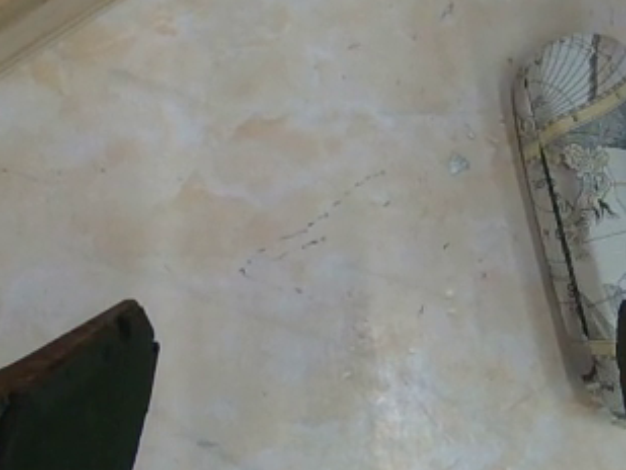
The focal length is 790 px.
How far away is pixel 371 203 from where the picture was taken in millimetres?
299

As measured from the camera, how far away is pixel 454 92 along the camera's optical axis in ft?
1.042

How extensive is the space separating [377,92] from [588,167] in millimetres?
85

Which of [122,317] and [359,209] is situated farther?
[359,209]

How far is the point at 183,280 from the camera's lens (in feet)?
0.895

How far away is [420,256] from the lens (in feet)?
0.987

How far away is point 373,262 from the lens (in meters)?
0.295

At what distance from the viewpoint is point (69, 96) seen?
0.272m

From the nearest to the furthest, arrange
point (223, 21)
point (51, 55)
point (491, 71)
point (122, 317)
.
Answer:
point (122, 317) → point (51, 55) → point (223, 21) → point (491, 71)

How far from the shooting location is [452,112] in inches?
12.44

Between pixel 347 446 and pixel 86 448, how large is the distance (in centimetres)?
17.2

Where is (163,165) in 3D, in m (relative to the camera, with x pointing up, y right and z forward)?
(0.024, -0.051, 0.277)

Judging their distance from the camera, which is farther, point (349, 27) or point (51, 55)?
point (349, 27)

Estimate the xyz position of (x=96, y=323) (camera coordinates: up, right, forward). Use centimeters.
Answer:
(-1.5, -3.7, 13.8)

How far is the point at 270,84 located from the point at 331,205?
50mm

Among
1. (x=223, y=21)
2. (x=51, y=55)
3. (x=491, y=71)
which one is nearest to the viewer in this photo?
(x=51, y=55)

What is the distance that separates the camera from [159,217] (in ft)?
0.899

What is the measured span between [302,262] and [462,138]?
8.5 cm

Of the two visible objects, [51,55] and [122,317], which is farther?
[51,55]

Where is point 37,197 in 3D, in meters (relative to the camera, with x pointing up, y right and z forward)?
(0.012, -0.089, 0.263)

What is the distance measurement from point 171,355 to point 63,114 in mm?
88

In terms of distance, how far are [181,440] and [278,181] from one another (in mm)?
95

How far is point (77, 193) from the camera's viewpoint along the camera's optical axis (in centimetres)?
26.8
